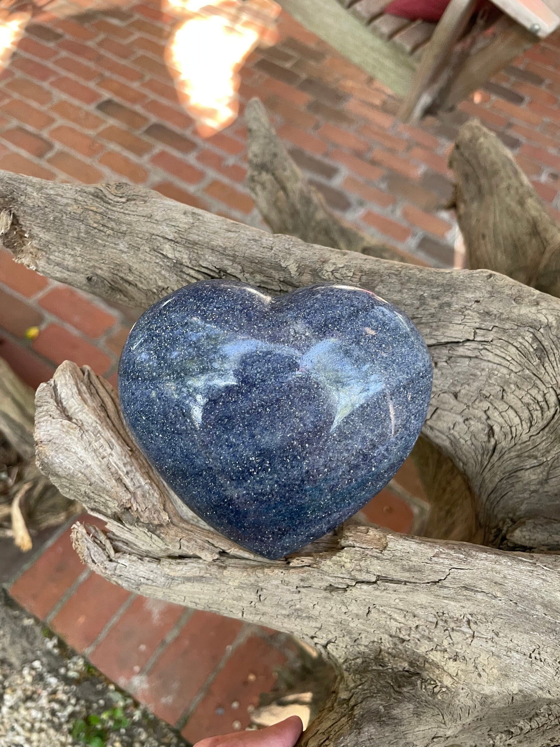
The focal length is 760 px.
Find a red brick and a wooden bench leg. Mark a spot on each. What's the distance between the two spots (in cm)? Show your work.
Red brick: pixel (186, 664), depth ≈ 105.5 cm
Wooden bench leg: pixel (489, 60), depth ≈ 145.5 cm
Offset across the image ≈ 114.0 cm
Depth offset = 145.5 - 105.5 = 40.0 cm
Straight-line distance = √(offset across the image² + depth offset²) = √(114.0² + 40.0²) = 120.8 cm
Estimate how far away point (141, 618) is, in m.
1.083
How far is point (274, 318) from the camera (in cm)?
79.1
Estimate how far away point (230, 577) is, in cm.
80.3
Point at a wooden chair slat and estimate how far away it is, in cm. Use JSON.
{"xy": [414, 36], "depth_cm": 152.8}
